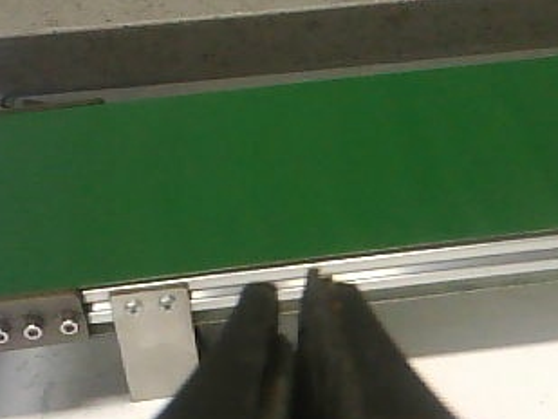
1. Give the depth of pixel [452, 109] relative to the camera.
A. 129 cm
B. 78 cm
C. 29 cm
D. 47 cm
D.
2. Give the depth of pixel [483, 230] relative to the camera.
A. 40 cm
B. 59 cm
A.
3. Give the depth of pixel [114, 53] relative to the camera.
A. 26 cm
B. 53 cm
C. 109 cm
B.
